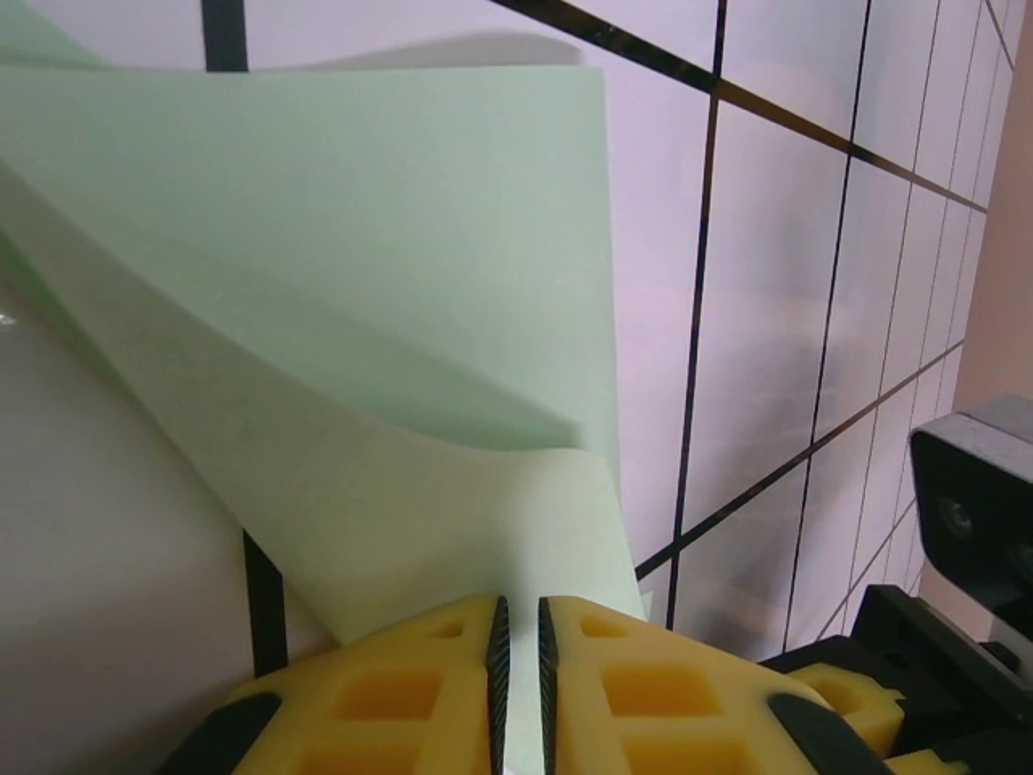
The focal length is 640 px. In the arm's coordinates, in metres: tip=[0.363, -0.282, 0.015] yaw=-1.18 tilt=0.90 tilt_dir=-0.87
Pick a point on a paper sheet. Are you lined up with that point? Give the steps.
Paper sheet: pixel (320, 267)
Going straight down, the gripper lands at: (498, 612)
Error right in the picture ≈ -0.026 m
Error up in the picture ≈ 0.053 m
Picture right, in the arm's axes = (cos(yaw), sin(yaw)) = (cos(-1.18), sin(-1.18)) = (0.381, -0.925)
Picture up, in the arm's axes = (-sin(yaw), cos(yaw)) = (0.925, 0.381)
Move = error right × picture right + error up × picture up = -0.026 × (0.381, -0.925) + 0.053 × (0.925, 0.381) = (0.039, 0.044) m
Target = tip + move = (0.363, -0.282) + (0.039, 0.044) = (0.402, -0.238) m
Length of the move = √(0.039² + 0.044²) = 0.059 m
Lined up (within 0.02 m)? 0.059 ≥ 0.02, so no
